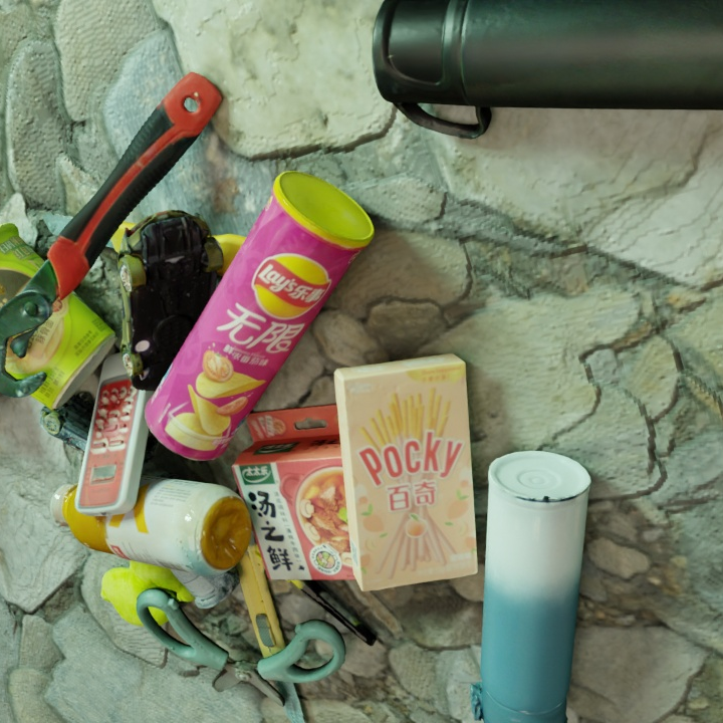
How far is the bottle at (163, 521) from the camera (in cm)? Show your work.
Opposite edges: (50, 507), (252, 536)
Real size parallel to the image plane ~ 16.2 cm
Apparent size = sqrt((252 - 50)**2 + (536 - 507)**2) = 204 px
Focal length ~ 920 px
Depth = focal length * real size / apparent size = 920 * 16.2 / 204 = 73.1 cm
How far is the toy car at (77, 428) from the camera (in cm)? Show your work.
Opposite edges: (64, 404), (150, 461)
Real size parallel to the image plane ~ 8.7 cm
Apparent size = sqrt((150 - 64)**2 + (461 - 404)**2) = 103 px
Depth = focal length * real size / apparent size = 920 * 8.7 / 103 = 77.7 cm
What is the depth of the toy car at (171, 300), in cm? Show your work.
Opposite edges: (149, 216), (155, 389)
Real size parallel to the image plane ~ 12.5 cm
Apparent size = sqrt((155 - 149)**2 + (389 - 216)**2) = 173 px
Depth = focal length * real size / apparent size = 920 * 12.5 / 173 = 66.5 cm
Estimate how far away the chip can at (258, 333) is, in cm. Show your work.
Opposite edges: (337, 186), (182, 455)
Real size parallel to the image plane ~ 21.3 cm
Apparent size = sqrt((337 - 182)**2 + (455 - 186)**2) = 310 px
Depth = focal length * real size / apparent size = 920 * 21.3 / 310 = 63.2 cm
